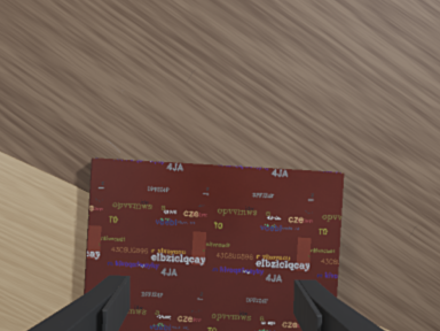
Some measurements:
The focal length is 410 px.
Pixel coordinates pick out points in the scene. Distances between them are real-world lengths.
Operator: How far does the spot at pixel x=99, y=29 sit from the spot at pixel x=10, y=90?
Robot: About 66 millimeters.
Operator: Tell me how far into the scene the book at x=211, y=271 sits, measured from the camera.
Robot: About 241 millimeters.
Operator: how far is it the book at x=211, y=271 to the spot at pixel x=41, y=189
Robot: About 114 millimeters.
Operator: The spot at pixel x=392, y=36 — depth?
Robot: About 253 millimeters.
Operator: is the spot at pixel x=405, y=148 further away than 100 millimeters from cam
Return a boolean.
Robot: True
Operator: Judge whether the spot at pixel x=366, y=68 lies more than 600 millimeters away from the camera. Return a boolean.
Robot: False
